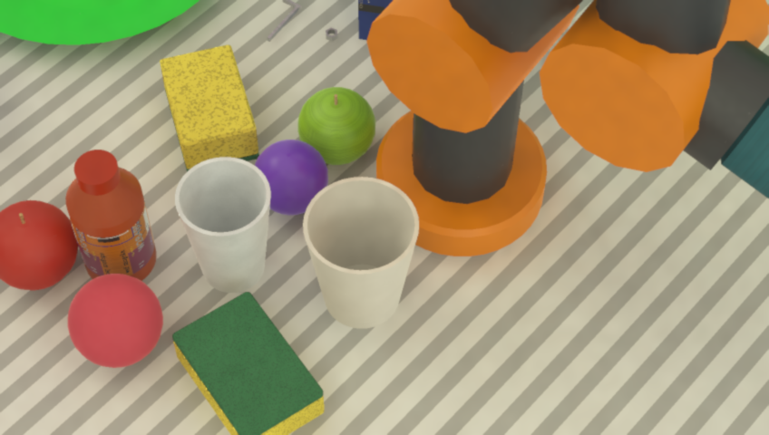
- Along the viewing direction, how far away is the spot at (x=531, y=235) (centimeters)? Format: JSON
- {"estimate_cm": 111.7}
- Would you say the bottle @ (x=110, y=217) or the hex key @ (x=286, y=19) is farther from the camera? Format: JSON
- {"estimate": "hex key"}
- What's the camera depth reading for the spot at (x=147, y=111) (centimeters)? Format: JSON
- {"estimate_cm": 118.0}
